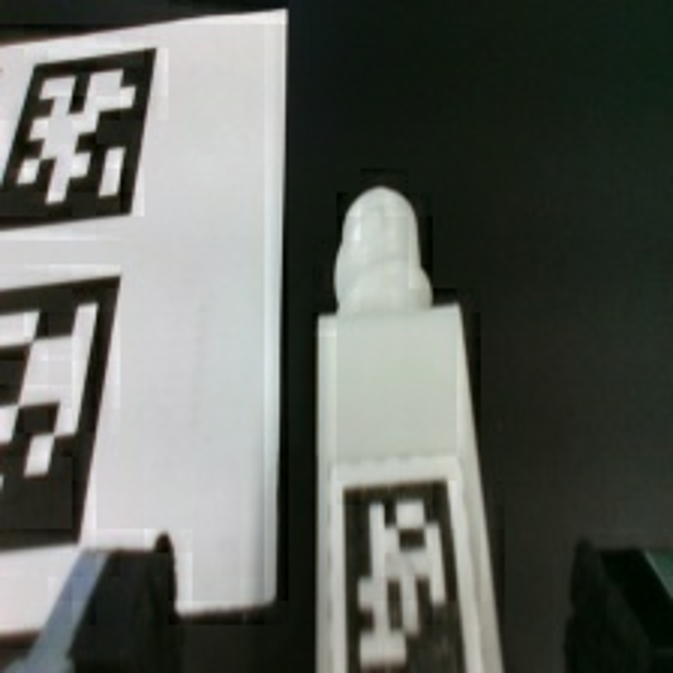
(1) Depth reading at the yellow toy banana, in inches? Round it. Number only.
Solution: no yellow toy banana in this image
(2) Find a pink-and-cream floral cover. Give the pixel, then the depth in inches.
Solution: not found
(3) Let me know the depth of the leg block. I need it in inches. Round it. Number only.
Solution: 4
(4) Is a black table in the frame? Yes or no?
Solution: yes
